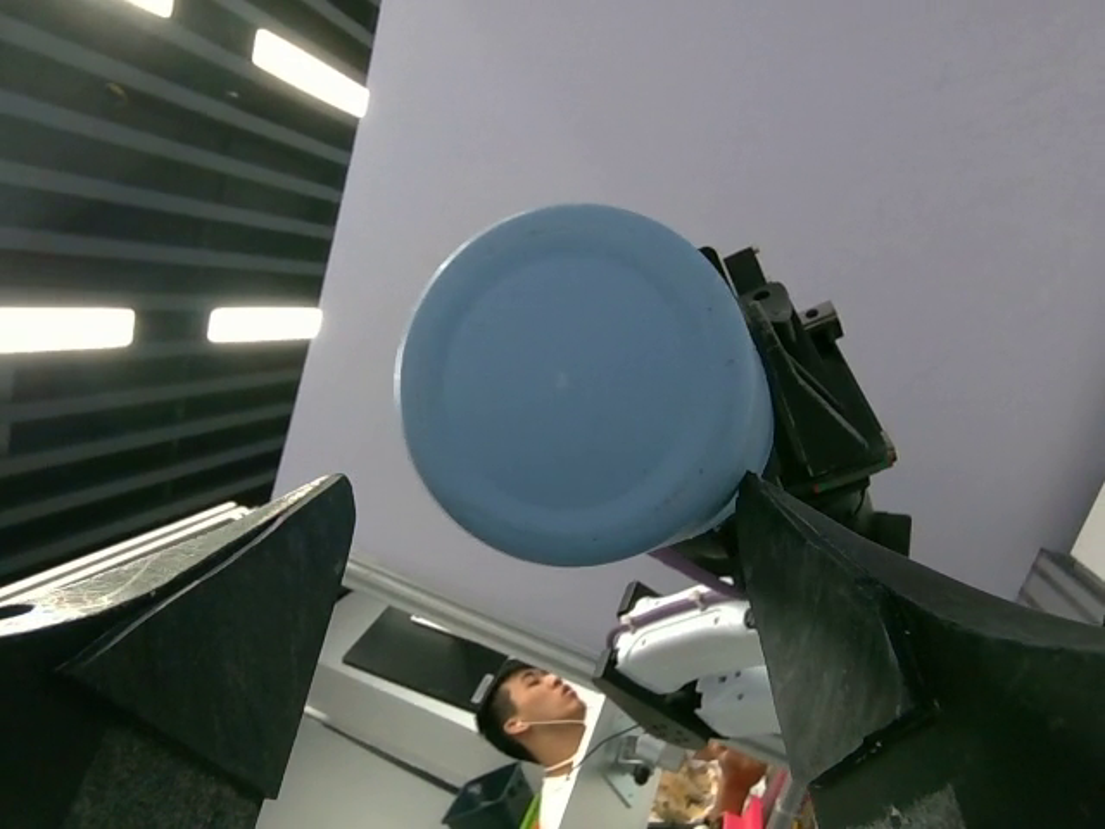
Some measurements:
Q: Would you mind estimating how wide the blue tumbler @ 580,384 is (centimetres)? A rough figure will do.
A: 7 cm
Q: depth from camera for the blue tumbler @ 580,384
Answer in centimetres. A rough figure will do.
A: 12 cm
